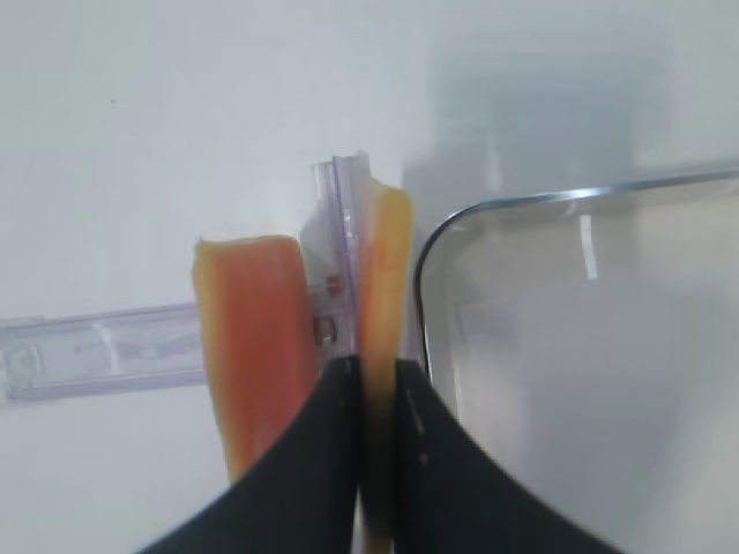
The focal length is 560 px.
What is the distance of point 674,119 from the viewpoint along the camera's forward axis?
20.0 cm

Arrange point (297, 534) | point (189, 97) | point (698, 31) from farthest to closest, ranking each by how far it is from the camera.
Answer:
point (189, 97)
point (698, 31)
point (297, 534)

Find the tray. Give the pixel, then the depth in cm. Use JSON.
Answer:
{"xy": [445, 248], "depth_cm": 21.9}

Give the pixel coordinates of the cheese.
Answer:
(381, 264)

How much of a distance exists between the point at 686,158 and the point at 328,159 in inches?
5.08

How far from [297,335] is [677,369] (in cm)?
14.6

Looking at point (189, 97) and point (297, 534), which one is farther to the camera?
point (189, 97)

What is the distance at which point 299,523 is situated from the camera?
0.209 ft

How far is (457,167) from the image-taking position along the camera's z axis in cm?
21.2

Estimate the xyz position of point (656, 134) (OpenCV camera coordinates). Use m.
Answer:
(0.101, -0.041, 0.202)

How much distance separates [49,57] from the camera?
22.7 centimetres

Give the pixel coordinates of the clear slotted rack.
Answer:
(103,345)

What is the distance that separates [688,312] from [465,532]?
0.610 feet

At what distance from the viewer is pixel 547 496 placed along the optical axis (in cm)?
23.1

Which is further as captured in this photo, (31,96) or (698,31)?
(31,96)

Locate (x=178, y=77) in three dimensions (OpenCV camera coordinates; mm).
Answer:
(-75, -67, 221)

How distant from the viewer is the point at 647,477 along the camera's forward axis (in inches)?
8.83

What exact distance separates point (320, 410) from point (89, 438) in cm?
20.7

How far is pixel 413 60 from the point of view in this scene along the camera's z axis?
8.17 inches

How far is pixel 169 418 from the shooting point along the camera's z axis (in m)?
0.248
